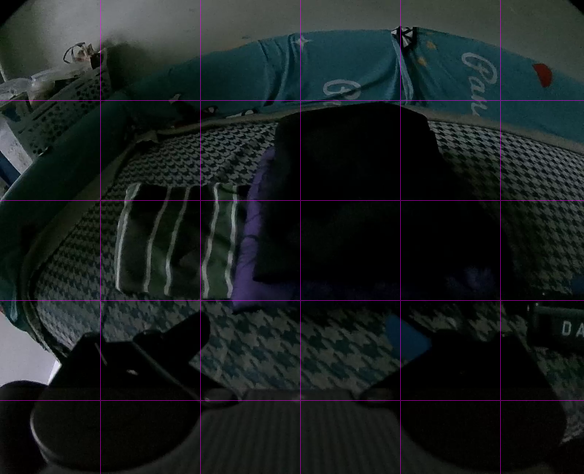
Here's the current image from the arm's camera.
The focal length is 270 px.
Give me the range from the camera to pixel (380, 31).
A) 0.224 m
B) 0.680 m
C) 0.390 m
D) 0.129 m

C)

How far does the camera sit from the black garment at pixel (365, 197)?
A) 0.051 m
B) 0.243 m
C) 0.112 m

B)

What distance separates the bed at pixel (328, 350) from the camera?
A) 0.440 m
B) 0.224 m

B)

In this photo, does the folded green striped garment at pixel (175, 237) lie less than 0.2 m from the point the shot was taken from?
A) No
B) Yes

A)

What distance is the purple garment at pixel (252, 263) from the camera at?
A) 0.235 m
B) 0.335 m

A)

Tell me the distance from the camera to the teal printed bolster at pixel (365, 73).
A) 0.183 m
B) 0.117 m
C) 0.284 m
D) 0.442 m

D)

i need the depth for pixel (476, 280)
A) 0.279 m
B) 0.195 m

B)

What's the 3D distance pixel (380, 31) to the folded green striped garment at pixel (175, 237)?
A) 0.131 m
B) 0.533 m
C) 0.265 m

B)

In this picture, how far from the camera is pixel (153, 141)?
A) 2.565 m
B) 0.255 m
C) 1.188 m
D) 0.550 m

D)

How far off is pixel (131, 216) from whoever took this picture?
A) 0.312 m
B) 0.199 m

A)

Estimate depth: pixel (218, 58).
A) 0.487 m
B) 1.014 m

A)

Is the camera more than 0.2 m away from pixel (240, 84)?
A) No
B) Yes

B)

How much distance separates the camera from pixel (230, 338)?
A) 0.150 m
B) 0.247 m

B)

